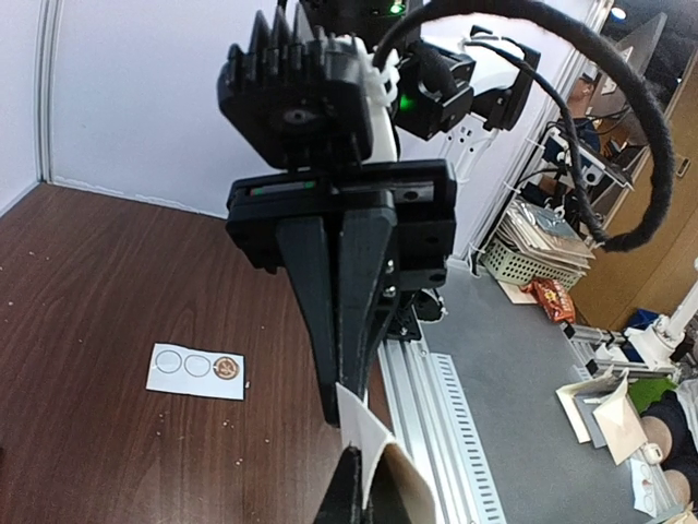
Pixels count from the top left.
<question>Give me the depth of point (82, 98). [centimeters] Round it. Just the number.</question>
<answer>53</answer>
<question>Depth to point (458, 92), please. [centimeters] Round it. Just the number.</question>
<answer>23</answer>
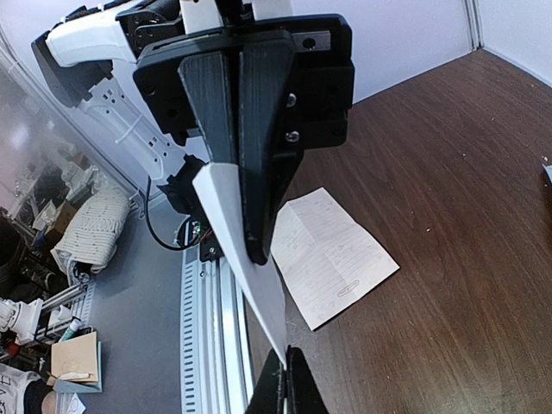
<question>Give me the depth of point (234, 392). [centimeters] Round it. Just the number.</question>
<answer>34</answer>
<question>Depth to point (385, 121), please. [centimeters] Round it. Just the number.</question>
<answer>53</answer>
